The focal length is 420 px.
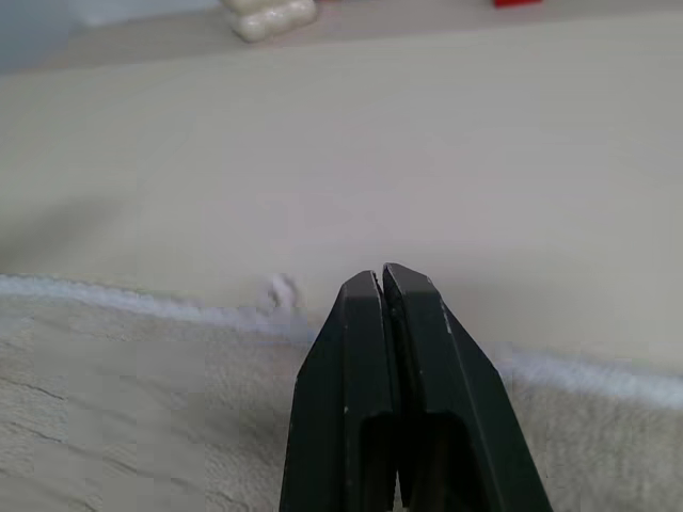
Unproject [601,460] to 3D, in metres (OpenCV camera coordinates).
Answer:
(0.057, 0.045, 0.091)

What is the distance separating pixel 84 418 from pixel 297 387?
0.106m

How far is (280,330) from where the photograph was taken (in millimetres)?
136

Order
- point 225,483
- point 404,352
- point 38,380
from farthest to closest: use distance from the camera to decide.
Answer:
point 38,380 > point 225,483 > point 404,352

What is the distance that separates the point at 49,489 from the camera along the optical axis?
0.120 m

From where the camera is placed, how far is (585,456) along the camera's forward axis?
3.61 inches

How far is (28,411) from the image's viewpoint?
141mm

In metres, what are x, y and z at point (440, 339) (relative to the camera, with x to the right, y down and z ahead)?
(0.016, 0.013, 0.066)

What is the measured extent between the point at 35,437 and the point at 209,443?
0.208 ft

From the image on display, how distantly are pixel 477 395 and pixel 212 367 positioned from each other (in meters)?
0.095

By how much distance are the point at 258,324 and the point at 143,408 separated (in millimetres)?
43

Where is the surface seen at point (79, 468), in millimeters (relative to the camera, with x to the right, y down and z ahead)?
(-75, 62, 121)

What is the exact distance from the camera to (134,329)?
0.154 metres

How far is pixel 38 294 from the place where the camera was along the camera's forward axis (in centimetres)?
18.5

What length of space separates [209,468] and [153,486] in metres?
0.016

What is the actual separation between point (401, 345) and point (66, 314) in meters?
0.159

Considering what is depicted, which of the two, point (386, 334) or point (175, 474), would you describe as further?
point (175, 474)

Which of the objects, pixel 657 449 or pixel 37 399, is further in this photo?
pixel 37 399

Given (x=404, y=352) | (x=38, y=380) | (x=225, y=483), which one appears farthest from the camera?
(x=38, y=380)

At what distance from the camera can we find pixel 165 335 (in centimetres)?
14.7

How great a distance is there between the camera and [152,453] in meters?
0.119

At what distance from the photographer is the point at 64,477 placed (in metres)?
0.121

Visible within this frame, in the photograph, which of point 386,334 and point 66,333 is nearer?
point 386,334
